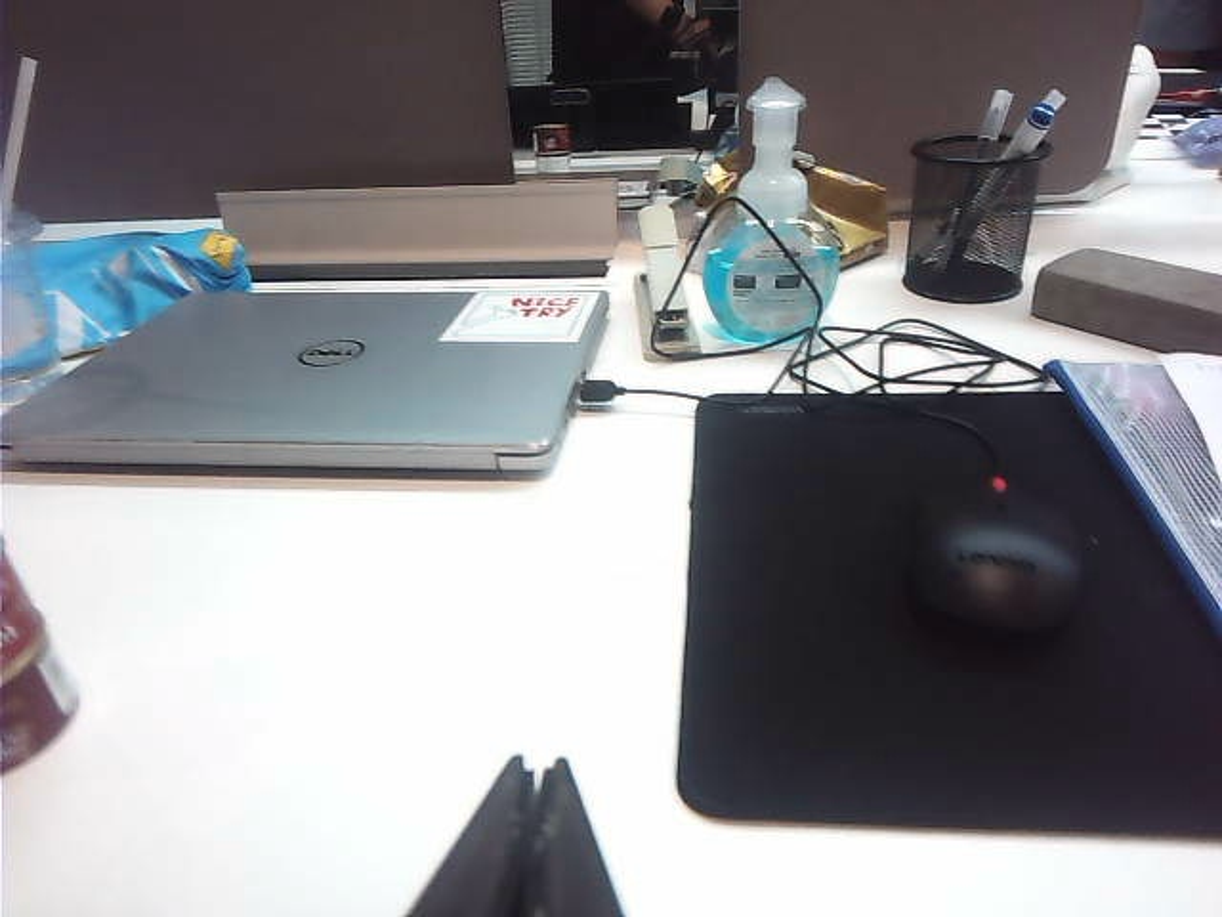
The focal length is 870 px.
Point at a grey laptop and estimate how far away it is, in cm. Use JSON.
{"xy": [256, 381], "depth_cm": 51.2}
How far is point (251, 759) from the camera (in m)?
0.296
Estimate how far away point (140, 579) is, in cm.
38.7
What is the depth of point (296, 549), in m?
0.399
